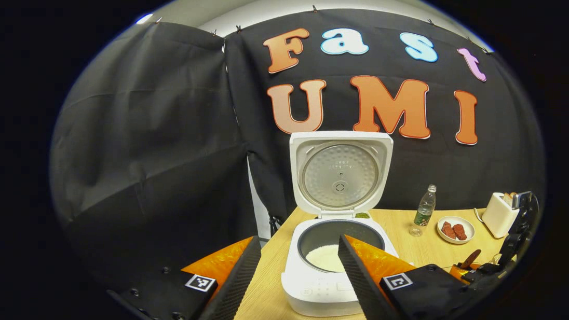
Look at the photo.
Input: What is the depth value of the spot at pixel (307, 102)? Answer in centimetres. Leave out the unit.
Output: 80.1
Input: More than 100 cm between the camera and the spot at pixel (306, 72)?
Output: no
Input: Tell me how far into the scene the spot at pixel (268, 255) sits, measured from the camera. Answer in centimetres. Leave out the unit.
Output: 47.0
